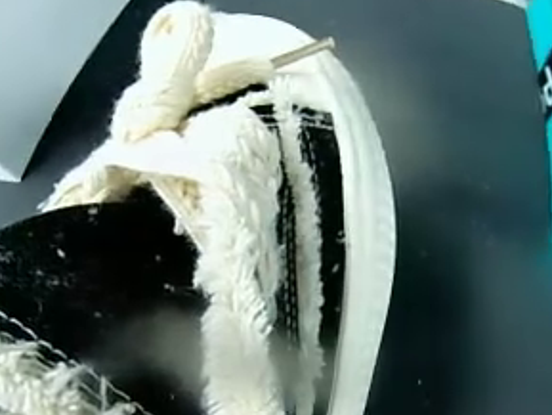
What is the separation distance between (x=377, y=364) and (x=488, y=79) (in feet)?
0.769

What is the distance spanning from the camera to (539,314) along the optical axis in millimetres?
201

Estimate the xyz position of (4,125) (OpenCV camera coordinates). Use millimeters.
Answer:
(-201, -74, 251)

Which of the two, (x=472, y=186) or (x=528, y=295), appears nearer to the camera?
(x=528, y=295)

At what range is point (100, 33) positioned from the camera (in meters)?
0.333

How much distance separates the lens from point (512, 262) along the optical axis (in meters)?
0.216

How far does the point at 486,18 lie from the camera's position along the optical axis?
12.31 inches

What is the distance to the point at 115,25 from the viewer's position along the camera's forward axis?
34.4 centimetres

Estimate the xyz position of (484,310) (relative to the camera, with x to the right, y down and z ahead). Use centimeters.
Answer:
(12.0, 5.5, 20.6)

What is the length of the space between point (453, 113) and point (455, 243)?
0.101 meters

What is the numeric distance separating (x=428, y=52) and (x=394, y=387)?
0.251 m

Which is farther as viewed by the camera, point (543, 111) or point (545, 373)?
point (543, 111)

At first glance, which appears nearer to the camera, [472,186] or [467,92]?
[472,186]

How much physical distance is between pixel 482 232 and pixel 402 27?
187 mm

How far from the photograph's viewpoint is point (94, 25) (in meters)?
0.321

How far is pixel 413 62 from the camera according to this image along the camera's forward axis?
0.288 metres

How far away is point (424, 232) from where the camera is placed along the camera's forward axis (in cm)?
22.9

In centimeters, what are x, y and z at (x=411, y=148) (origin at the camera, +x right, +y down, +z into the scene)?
(8.7, -4.2, 25.4)

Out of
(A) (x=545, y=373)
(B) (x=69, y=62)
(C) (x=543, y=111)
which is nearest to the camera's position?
(A) (x=545, y=373)

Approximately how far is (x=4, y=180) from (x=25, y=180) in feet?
0.086

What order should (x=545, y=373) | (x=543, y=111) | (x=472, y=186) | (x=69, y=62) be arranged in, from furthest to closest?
1. (x=69, y=62)
2. (x=543, y=111)
3. (x=472, y=186)
4. (x=545, y=373)

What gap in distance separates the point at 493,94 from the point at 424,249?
5.82 inches

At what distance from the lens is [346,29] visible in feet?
1.011
